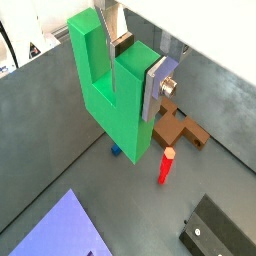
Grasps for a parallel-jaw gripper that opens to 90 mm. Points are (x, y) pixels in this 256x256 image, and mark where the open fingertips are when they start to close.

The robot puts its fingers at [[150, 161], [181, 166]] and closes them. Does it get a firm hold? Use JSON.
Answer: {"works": true}

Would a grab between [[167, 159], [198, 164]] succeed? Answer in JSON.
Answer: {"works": false, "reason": "finger_hits_object"}

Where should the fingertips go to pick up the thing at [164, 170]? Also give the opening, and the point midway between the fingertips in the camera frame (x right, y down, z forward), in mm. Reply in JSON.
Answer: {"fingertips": [[156, 157], [175, 168]], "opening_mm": 43, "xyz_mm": [89, 55, 336]}

